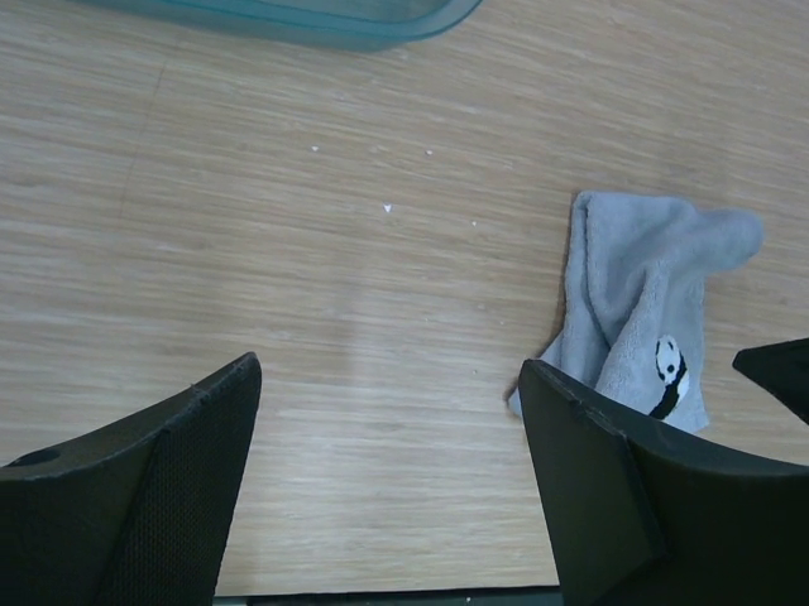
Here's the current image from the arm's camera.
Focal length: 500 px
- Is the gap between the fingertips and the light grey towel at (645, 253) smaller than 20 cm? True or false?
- false
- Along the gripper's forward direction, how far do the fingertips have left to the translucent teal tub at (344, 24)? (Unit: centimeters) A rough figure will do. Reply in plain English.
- Approximately 20 cm.
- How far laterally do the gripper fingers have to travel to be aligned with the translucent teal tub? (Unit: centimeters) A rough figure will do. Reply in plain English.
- Maybe 3 cm to the left.
